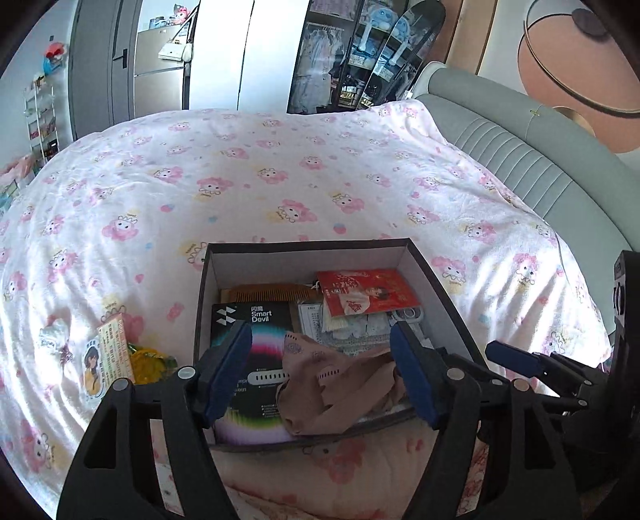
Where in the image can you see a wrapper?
(150,360)

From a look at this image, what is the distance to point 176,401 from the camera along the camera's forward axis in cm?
5.6

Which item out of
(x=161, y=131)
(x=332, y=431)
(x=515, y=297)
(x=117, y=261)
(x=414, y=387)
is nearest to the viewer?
(x=414, y=387)

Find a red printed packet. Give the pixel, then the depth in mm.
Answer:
(367,292), 318 mm

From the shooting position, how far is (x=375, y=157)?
0.789m

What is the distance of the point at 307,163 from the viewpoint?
26.37 inches

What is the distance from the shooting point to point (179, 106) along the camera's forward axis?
138.5 centimetres

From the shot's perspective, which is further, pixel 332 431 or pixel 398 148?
pixel 398 148

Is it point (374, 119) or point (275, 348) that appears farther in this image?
point (374, 119)

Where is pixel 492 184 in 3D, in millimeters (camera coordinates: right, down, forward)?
(611, -275, 679)

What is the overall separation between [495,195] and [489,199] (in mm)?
128

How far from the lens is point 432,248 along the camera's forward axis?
47.6cm

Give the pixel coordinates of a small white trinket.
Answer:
(54,334)

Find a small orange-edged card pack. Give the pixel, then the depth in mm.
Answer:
[114, 352], 205 mm

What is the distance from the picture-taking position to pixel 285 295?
308 millimetres

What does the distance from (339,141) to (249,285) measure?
2.479 feet

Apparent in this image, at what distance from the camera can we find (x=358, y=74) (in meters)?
1.515

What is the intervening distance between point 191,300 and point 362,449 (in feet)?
0.954

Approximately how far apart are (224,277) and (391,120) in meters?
1.112

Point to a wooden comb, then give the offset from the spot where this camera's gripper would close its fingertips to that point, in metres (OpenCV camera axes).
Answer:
(263,294), offset (-0.068, 0.005, 0.174)

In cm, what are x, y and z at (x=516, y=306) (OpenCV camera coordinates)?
(37.9, 8.4, 35.4)

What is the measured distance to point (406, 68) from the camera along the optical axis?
4.882 ft

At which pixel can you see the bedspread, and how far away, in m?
[280,168], 0.617 m
